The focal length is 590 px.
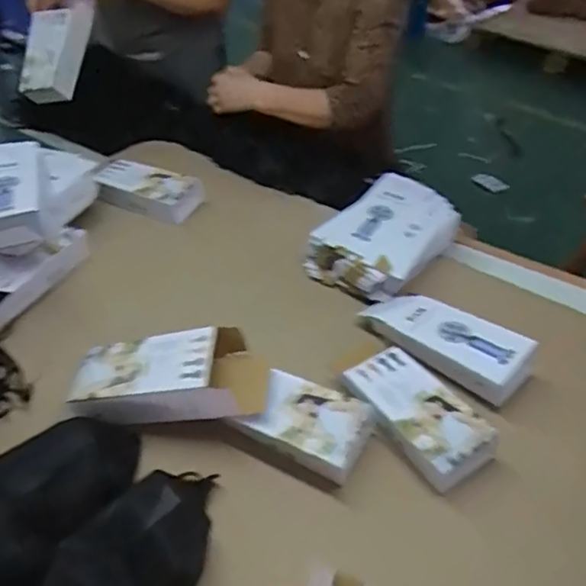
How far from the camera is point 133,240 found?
102.4 centimetres

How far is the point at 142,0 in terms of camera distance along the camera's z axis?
125.1 cm

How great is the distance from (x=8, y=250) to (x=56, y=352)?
0.166 metres

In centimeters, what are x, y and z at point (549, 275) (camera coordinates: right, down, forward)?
(46.6, -3.1, 108.0)

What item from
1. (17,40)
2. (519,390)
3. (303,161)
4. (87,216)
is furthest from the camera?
(17,40)

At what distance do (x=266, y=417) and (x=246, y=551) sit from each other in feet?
0.506

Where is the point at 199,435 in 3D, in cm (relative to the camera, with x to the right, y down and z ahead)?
(-11.6, 17.7, 73.8)

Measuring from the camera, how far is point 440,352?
0.821 meters

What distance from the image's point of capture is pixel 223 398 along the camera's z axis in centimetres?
71.8

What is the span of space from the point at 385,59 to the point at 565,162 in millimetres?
1410

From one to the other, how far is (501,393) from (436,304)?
164 mm

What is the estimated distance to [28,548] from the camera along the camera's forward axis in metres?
0.595

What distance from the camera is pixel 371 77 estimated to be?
1.161 metres

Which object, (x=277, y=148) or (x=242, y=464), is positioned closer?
(x=242, y=464)

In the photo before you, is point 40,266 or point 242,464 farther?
point 40,266

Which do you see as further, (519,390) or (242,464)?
(519,390)

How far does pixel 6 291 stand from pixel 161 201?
0.319 m

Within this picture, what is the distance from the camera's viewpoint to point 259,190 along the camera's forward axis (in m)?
1.161

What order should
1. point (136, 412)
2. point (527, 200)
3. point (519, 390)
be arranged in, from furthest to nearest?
point (527, 200) → point (519, 390) → point (136, 412)

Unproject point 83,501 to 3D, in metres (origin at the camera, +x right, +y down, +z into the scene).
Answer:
(-0.219, 0.218, 0.621)

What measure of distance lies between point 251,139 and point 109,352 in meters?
0.585

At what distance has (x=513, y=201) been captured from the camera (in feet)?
7.639

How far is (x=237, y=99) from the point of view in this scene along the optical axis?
3.930 feet
